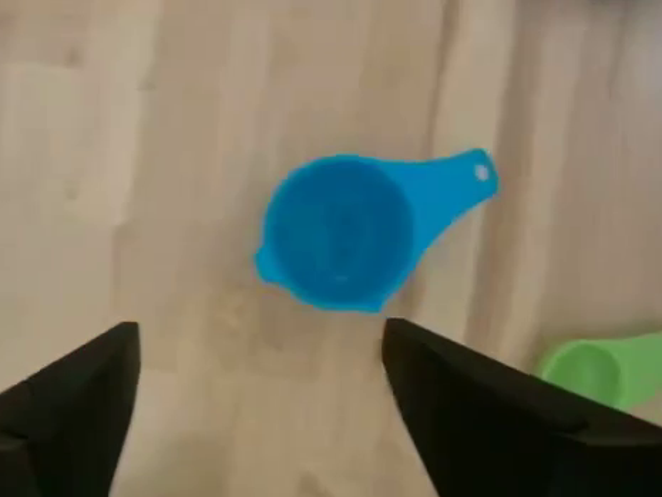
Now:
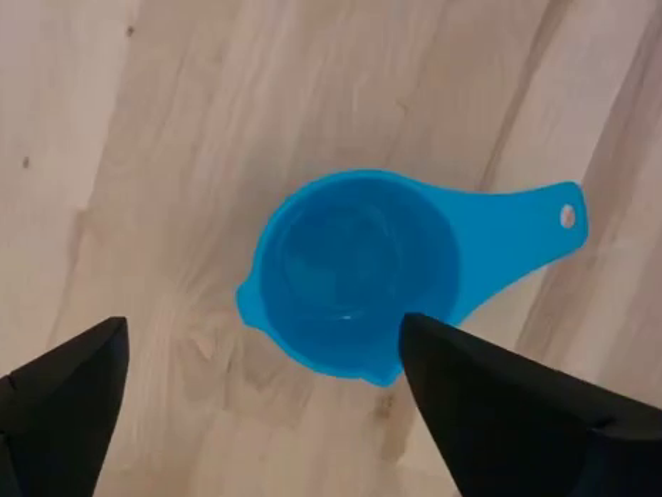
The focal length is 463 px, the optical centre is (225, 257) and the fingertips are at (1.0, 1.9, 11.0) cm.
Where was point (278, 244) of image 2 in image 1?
[281, 216]
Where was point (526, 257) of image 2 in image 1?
[457, 203]
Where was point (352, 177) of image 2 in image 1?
[326, 161]
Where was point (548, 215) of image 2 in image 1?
[467, 173]
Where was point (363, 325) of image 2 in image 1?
[352, 270]
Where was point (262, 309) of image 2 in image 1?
[277, 266]
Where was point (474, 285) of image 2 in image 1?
[424, 229]
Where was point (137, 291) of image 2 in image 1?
[172, 283]
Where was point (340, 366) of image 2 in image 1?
[340, 300]
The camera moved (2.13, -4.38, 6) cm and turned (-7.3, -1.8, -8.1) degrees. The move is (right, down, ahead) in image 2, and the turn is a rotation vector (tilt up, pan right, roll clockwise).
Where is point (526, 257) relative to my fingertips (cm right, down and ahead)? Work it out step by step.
Match in image 1: (457, 203)
Lens distortion: small
With the camera's turn undone = (457, 203) rotated by (7.3, 1.8, 8.1) degrees = (490, 177)
Parallax in y = 177 - 257 = -80 px
Pixels from centre = 177 - 257 = -80 px
Depth = (focal length * move down - pixels from centre * move ahead) / parallax = (463 * (-4.38) - (-80) * 6) / (-80) = (-2027.94 - (-480)) / (-80) = -1547.94 / (-80) = 19.3 cm
Right of the camera ≈ 12.7 cm
Down from the camera ≈ 0.0 cm
From the fingertips = (right, down, depth) - fingertips = (12.7, 0.0, 19.3) - (1.0, 1.9, 11.0) = (11.7, -1.9, 8.3) cm
Between the fingers? no
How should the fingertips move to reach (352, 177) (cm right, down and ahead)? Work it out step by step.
Match in image 1: (326, 161)
Lens distortion: small
With the camera's turn undone = (326, 161) rotated by (7.3, 1.8, 8.1) degrees = (362, 114)
Parallax in y = 114 - 177 = -63 px
Pixels from centre = 114 - 257 = -143 px
Depth = (focal length * move down - pixels from centre * move ahead) / parallax = (463 * (-4.38) - (-143) * 6) / (-63) = (-2027.94 - (-858)) / (-63) = -1169.94 / (-63) = 18.6 cm
Right of the camera = (x - centre x) * depth / focal length = (352 - 225) * 18.6 / 463 = 5.1 cm
Down from the camera = (y - centre y) * depth / focal length = (177 - 257) * 18.6 / 463 = -3.2 cm
From the fingertips = (right, down, depth) - fingertips = (5.1, -3.2, 18.6) - (1.0, 1.9, 11.0) = (4.1, -5.1, 7.6) cm
Between the fingers? no
